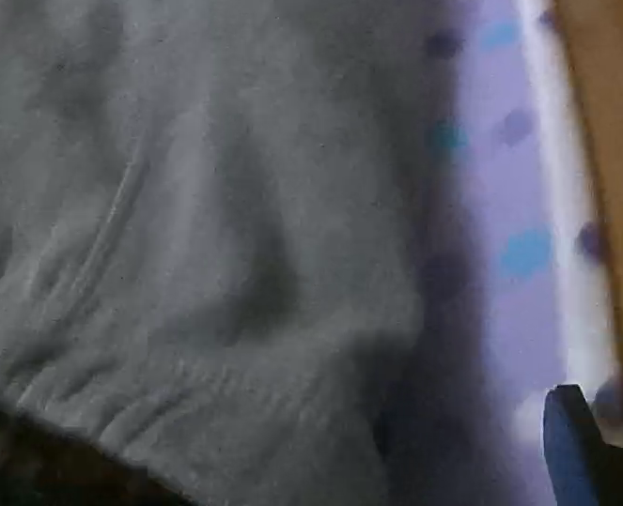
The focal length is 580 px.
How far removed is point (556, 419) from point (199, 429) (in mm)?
64

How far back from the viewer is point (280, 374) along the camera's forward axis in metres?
0.098

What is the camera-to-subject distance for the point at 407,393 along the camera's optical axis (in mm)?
123

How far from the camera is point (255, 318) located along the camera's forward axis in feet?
0.338

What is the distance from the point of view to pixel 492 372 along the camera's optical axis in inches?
4.61

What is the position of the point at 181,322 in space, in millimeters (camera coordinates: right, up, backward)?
(-23, -12, -99)

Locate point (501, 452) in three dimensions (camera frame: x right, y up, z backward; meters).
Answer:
(0.038, -0.042, -0.110)

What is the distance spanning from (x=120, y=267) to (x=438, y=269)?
0.230ft

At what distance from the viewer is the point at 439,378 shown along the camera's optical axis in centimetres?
12.2

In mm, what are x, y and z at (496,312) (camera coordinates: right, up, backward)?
(40, -13, -122)

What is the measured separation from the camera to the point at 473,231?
0.131m

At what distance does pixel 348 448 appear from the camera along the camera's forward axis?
0.096 m

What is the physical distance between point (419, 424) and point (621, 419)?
0.043 metres

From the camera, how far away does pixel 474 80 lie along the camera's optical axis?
148 mm

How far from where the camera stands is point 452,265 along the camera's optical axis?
0.130 meters
